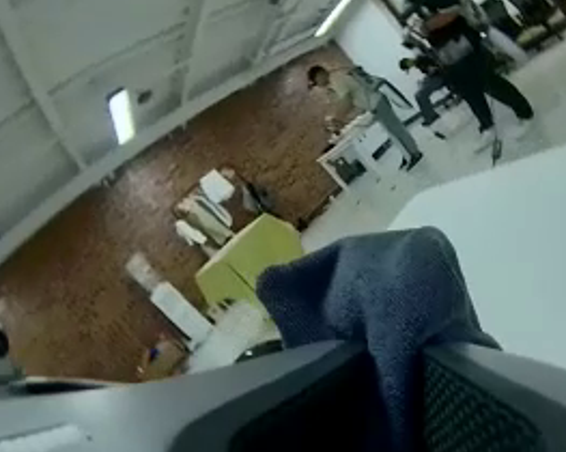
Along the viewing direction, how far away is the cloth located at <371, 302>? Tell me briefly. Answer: 0.10m from the camera.
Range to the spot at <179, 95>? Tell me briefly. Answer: Around 4.61m.
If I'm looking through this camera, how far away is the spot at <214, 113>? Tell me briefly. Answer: The spot at <214, 113> sits about 5.01m away.
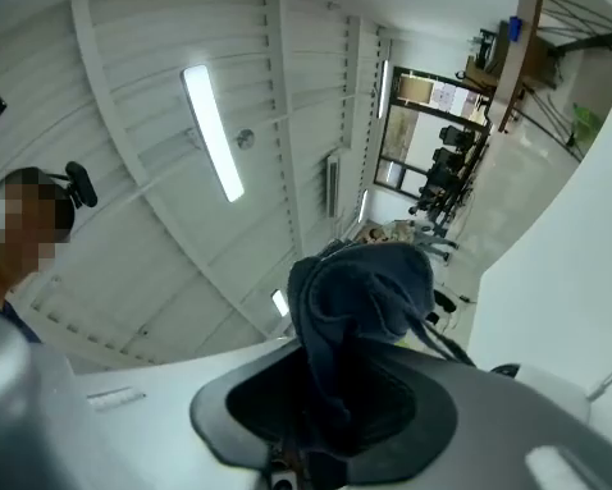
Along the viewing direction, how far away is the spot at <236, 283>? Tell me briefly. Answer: 3.03m from the camera.
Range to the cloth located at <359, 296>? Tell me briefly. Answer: Around 0.10m.
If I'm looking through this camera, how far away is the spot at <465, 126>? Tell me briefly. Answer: The spot at <465, 126> sits about 3.13m away.
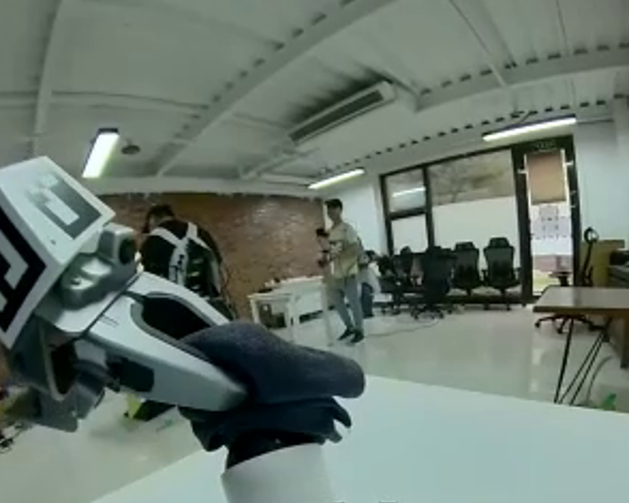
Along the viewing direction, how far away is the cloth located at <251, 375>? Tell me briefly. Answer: 0.18m from the camera.
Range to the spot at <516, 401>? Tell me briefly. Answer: Around 0.36m.
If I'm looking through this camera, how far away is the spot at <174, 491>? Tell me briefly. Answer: The spot at <174, 491> sits about 0.29m away.
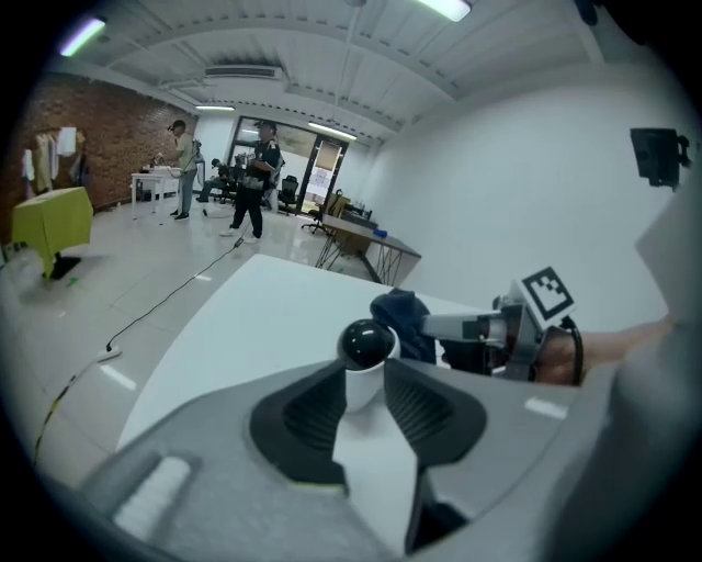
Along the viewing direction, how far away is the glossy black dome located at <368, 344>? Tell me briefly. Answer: 0.15m from the camera.
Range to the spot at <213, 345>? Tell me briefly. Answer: Around 0.17m.
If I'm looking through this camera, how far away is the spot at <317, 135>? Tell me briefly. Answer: The spot at <317, 135> sits about 3.65m away.
